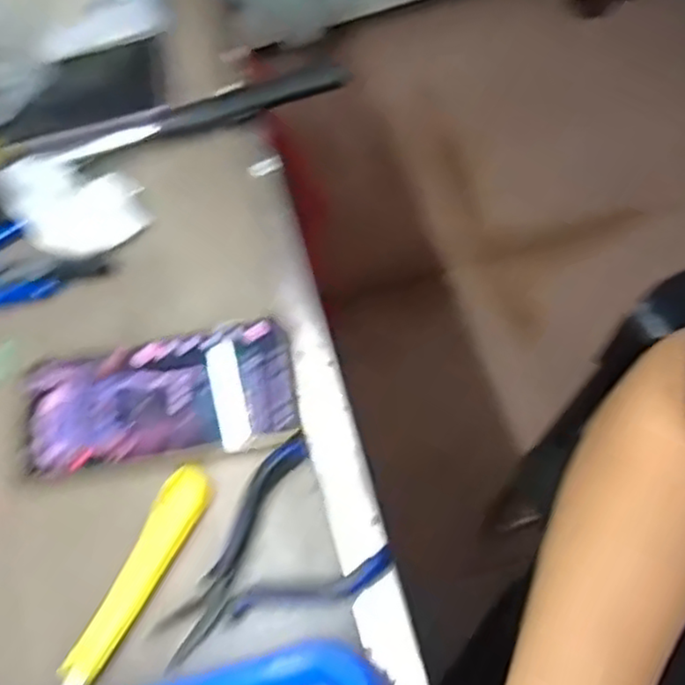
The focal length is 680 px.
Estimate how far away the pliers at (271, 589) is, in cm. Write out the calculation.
Edges: (300, 433), (167, 673)
Real size across the line of sight ≈ 14.0 cm
Size in pixels = √((300 − 167)² + (673 − 433)²) = 274 px
Distance = focal length × real size / size in pixels = 680 × 14.0 / 274 = 34.7 cm
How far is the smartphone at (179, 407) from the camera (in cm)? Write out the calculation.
Edges: (25, 427), (292, 376)
Real size across the line of sight ≈ 15.6 cm
Size in pixels = √((292 − 25)² + (427 − 376)²) = 272 px
Distance = focal length × real size / size in pixels = 680 × 15.6 / 272 = 39.0 cm
